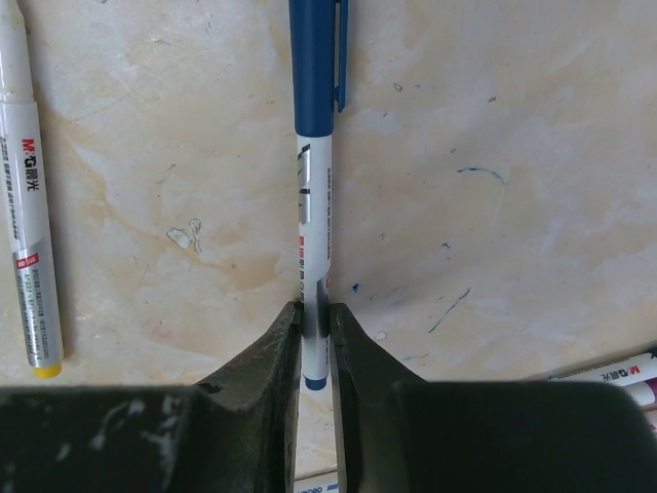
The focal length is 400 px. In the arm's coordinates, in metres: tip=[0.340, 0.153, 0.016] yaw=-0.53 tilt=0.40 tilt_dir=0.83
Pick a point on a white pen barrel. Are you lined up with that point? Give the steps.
White pen barrel: pixel (313, 236)
Going straight down, the gripper lands at: (318, 304)
Error right in the picture ≈ -0.002 m
Error up in the picture ≈ 0.031 m
Picture right, in the arm's axes = (cos(yaw), sin(yaw)) = (cos(-0.53), sin(-0.53)) = (0.863, -0.506)
Picture up, in the arm's axes = (-sin(yaw), cos(yaw)) = (0.506, 0.863)
Move = error right · picture right + error up · picture up = -0.002 · (0.863, -0.506) + 0.031 · (0.506, 0.863) = (0.014, 0.028) m
Target = tip + move = (0.340, 0.153) + (0.014, 0.028) = (0.354, 0.181) m
Distance to move = √(0.014² + 0.028²) = 0.031 m
Lined up (within 0.02 m)? 0.031 ≥ 0.02, so no
